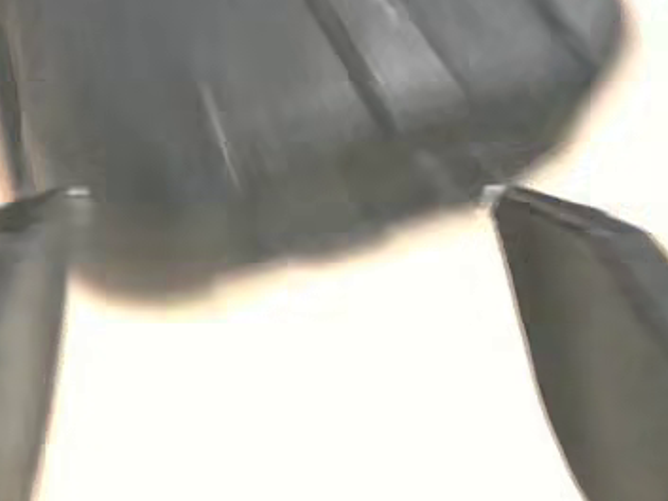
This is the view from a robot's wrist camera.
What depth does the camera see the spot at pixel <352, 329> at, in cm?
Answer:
roughly 16.7 cm
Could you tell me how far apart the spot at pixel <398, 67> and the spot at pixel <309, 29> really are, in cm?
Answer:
roughly 1.9 cm
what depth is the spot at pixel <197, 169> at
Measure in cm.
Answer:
roughly 12.9 cm
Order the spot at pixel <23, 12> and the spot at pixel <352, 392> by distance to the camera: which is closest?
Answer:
the spot at pixel <23, 12>
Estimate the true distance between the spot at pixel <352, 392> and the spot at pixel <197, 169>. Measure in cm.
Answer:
roughly 6.1 cm
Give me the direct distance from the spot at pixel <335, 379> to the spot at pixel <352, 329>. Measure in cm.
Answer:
roughly 1.2 cm
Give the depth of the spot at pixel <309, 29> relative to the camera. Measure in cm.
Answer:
roughly 14.3 cm
